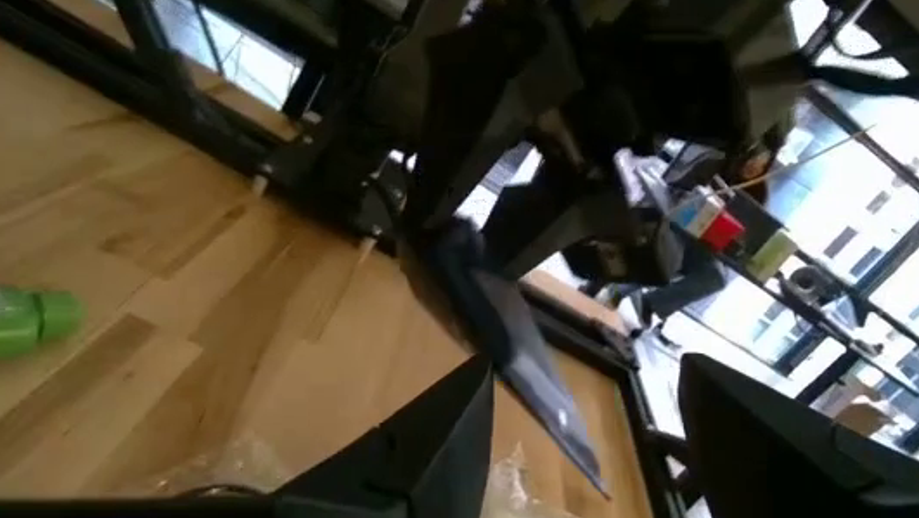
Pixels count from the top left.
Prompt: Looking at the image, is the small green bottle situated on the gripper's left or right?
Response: left

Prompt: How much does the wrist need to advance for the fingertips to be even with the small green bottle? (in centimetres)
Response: 13.7 centimeters

